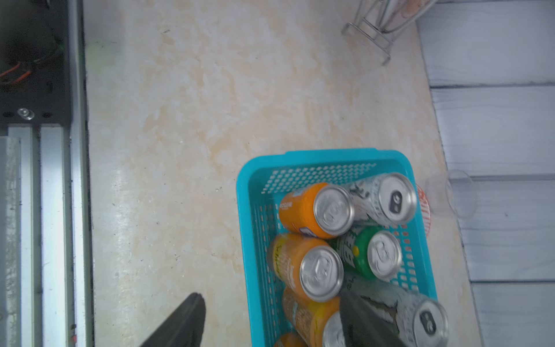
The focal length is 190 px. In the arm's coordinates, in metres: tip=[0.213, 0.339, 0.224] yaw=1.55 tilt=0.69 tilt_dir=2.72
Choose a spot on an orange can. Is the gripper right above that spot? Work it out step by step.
Orange can: at (316, 210)
Spot straight below the gripper: (231, 241)
Gap right in the picture ~ 0.083 m
Gap up in the picture ~ 0.043 m
Picture right, in the arm's axes = (cos(yaw), sin(yaw)) = (cos(1.55), sin(1.55)) = (0.021, 1.000)
Picture up, in the arm's axes = (-sin(yaw), cos(yaw)) = (-1.000, 0.021)
Move = gap right * picture right + gap up * picture up = 0.083 * (0.021, 1.000) + 0.043 * (-1.000, 0.021) = (-0.041, 0.084) m
Target = tip + move = (0.213, 0.339) + (-0.041, 0.084) = (0.172, 0.423) m
Distance to move = sqrt((-0.041)**2 + 0.084**2) = 0.093 m
Lined up (within 0.02 m)? 0.093 >= 0.02, so no
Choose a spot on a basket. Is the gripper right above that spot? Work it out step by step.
Basket: at (272, 175)
Spot straight below the gripper: (231, 241)
Gap right in the picture ~ 0.039 m
Gap up in the picture ~ 0.084 m
Picture right, in the arm's axes = (cos(yaw), sin(yaw)) = (cos(1.55), sin(1.55)) = (0.021, 1.000)
Picture up, in the arm's axes = (-sin(yaw), cos(yaw)) = (-1.000, 0.021)
Move = gap right * picture right + gap up * picture up = 0.039 * (0.021, 1.000) + 0.084 * (-1.000, 0.021) = (-0.083, 0.041) m
Target = tip + move = (0.213, 0.339) + (-0.083, 0.041) = (0.130, 0.380) m
Distance to move = sqrt((-0.083)**2 + 0.041**2) = 0.093 m
Lined up (within 0.02 m)? 0.093 >= 0.02, so no
